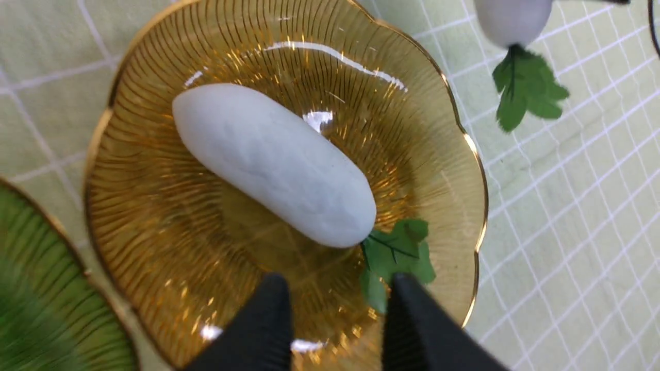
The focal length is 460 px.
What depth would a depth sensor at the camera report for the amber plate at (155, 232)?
Somewhere near 231 millimeters.
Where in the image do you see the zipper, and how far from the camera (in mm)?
I can't find the zipper in this picture.
